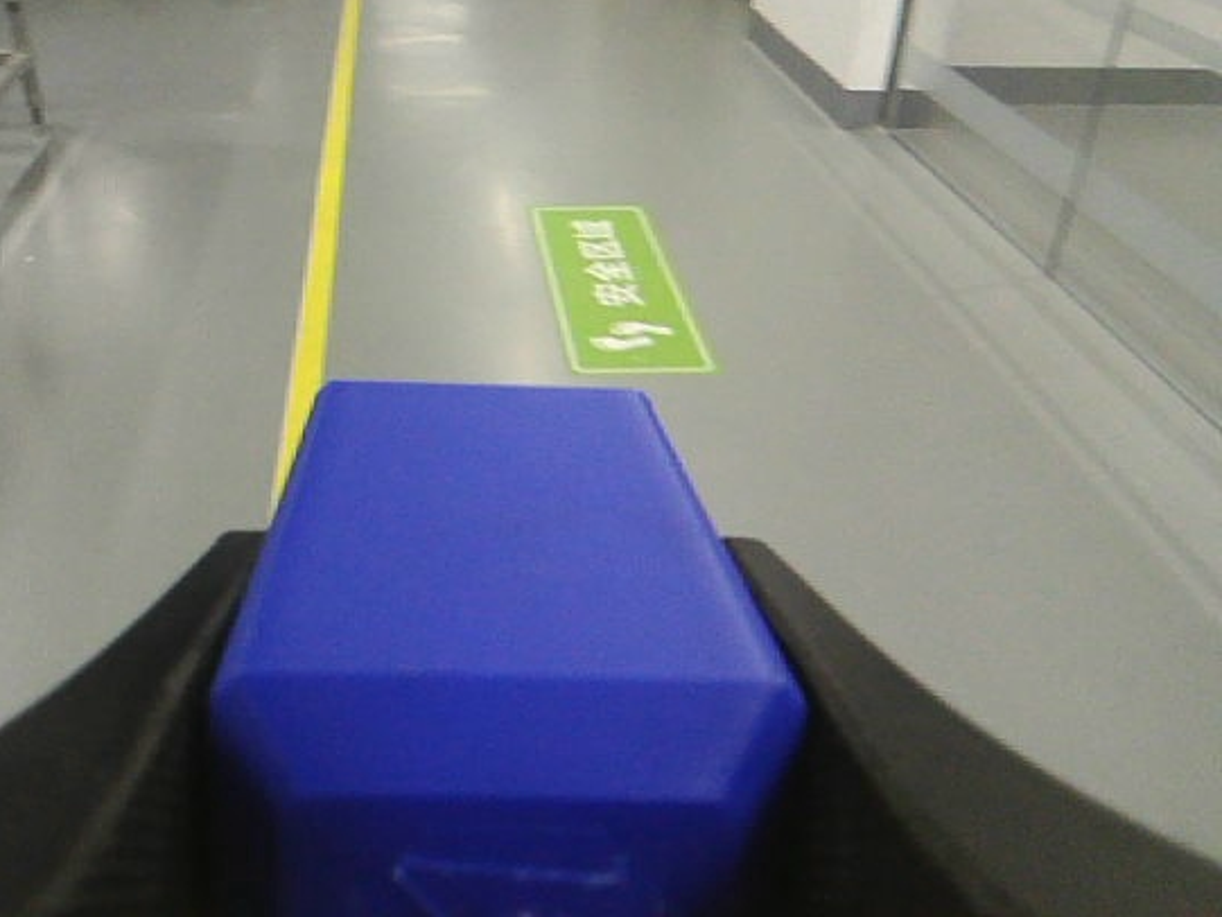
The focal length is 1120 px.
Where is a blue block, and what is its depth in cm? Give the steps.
Location: (507, 692)
Endpoints: (227, 650), (778, 650)
Apparent span = 778 - 227 = 551 px
True span ≈ 4.6 cm
Depth = focal length × true span / apparent span = 1120 × 4.6 / 551 = 9.4 cm
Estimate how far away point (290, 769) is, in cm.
8.5
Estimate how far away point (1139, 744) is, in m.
1.35
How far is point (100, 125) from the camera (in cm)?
306.0
